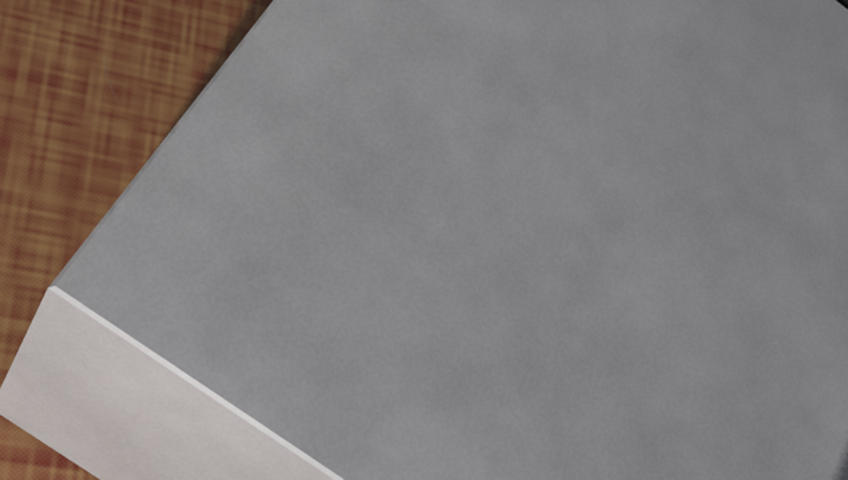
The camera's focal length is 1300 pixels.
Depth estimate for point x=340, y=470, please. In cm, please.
24.7 cm
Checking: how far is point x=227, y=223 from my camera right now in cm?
25.8 cm
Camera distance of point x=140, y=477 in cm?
29.2 cm
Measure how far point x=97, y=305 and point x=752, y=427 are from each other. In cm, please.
14.7 cm
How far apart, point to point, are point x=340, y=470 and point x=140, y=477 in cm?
6.6 cm
